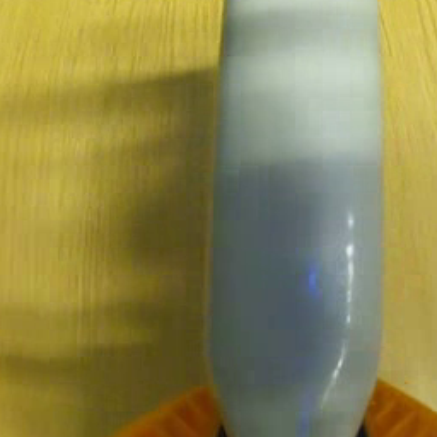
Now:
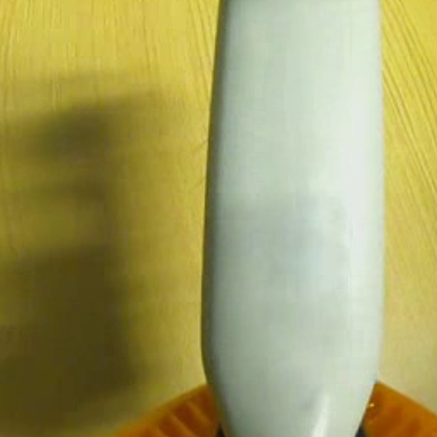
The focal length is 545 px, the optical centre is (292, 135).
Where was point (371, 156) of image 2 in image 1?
moved
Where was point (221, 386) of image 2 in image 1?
on the gripper
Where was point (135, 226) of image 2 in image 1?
out of view
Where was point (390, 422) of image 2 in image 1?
on the gripper
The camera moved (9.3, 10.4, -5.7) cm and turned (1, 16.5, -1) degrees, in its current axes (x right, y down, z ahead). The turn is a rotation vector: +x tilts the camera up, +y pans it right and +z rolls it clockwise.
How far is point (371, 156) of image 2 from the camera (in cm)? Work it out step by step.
In image 1: it moved, so can't triangulate
Depth ≈ 11.6 cm
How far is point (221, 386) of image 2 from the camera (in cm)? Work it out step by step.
In image 1: it moves with the camera, so can't triangulate
Depth ≈ 10.0 cm
